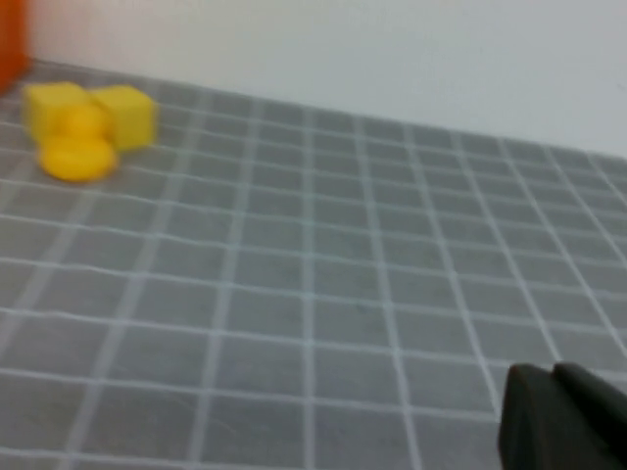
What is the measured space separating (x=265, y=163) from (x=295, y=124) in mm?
84

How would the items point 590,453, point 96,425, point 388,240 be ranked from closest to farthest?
point 590,453, point 96,425, point 388,240

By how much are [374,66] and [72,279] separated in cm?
36.9

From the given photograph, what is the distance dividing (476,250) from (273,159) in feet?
0.611

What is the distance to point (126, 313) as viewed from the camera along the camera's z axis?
0.342 meters

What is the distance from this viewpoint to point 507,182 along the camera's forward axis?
1.900 ft

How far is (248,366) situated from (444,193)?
11.00 inches

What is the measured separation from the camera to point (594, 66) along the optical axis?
0.611m

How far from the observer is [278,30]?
55.9 centimetres

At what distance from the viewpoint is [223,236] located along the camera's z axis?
0.418m

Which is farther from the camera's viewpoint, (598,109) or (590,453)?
(598,109)

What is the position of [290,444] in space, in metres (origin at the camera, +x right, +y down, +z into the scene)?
(-0.011, 0.098, 0.299)

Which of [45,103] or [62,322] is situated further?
[45,103]

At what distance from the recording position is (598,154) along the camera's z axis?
2.236 feet

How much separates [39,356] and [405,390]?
198mm

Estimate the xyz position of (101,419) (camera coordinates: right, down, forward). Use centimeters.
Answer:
(-10.0, 8.2, 28.5)

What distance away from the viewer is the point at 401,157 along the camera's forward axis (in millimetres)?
571

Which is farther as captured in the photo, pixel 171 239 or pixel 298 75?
pixel 298 75

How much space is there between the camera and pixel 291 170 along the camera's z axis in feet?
1.662

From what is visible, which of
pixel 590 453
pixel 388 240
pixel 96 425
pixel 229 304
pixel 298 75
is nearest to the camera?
pixel 590 453

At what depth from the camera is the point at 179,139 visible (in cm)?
50.4

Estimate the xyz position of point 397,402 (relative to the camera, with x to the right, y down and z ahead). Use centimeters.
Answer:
(4.8, 8.7, 33.5)

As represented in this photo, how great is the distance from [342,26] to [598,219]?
0.985ft
